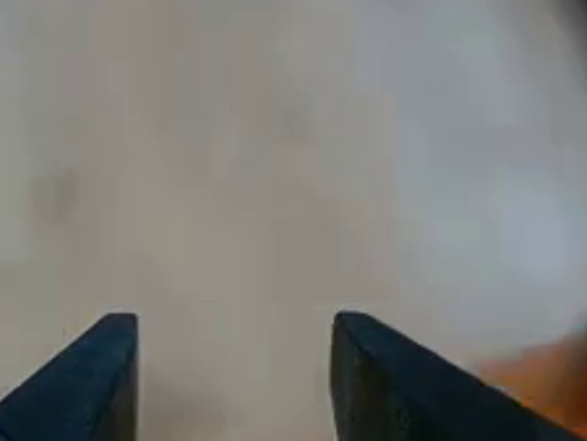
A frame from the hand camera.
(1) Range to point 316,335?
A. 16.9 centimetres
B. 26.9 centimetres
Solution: B. 26.9 centimetres
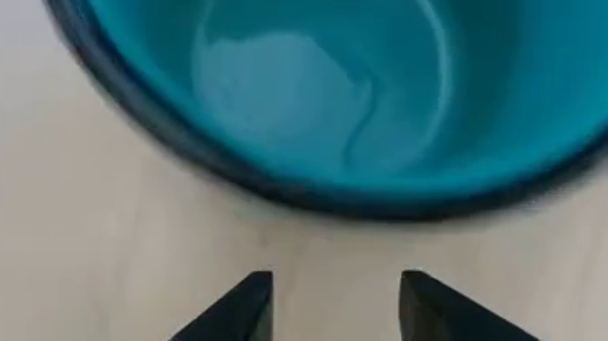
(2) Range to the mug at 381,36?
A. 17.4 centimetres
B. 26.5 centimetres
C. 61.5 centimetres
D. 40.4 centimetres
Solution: A. 17.4 centimetres
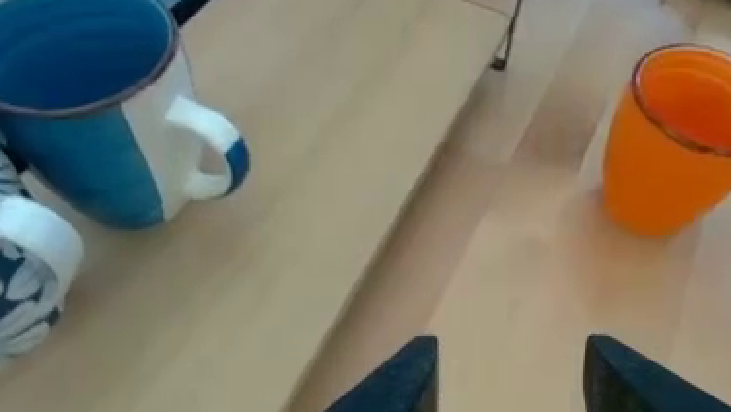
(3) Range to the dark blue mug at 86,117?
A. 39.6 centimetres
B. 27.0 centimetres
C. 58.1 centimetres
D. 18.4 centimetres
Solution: B. 27.0 centimetres
